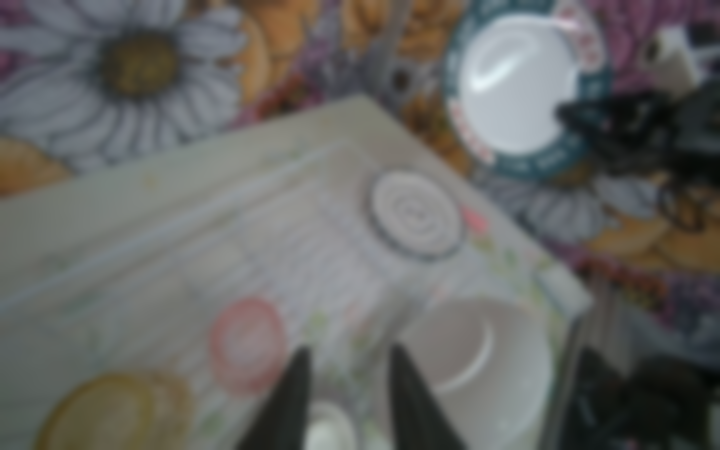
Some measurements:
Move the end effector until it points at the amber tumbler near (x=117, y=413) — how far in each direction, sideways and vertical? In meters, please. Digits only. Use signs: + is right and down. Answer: (-0.164, 0.109)
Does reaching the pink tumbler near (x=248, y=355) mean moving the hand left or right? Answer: left
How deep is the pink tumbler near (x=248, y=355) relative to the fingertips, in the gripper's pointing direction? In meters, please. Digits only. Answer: 0.085
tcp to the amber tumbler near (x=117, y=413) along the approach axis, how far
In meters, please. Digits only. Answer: 0.043
